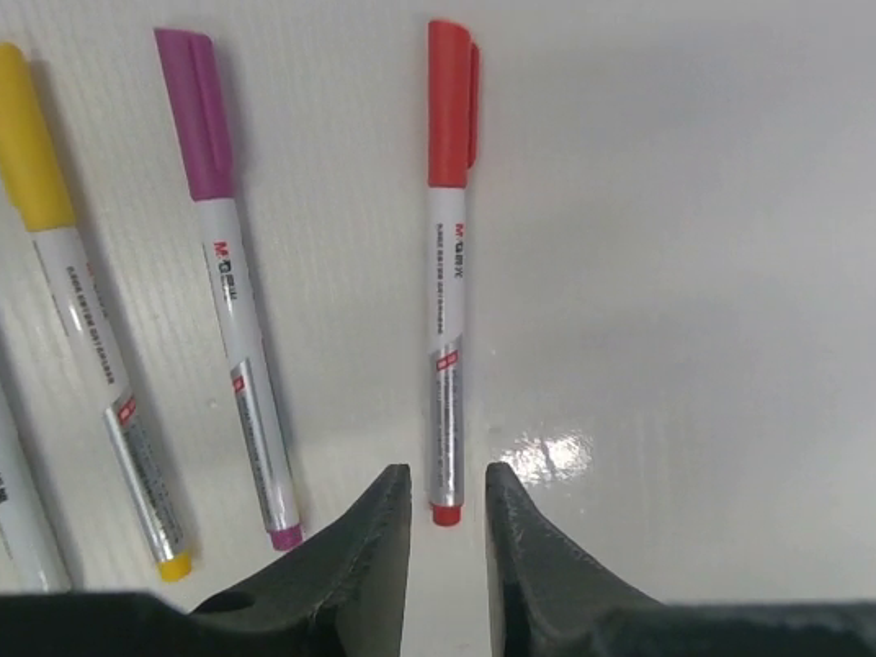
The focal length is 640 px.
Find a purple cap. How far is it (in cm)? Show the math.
Location: (187, 53)
Edges: (182, 32), (212, 197)
Size in the image = √((212 - 182)² + (197 - 32)²) = 168 px
Physical size ≈ 3.9 cm
Depth = focal length · physical size / size in the image = 640 · 3.9 / 168 = 14.9 cm
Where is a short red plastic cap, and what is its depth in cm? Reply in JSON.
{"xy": [445, 517], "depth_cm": 19.6}
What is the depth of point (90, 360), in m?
0.162
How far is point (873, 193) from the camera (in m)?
0.208
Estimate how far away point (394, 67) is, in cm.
17.0
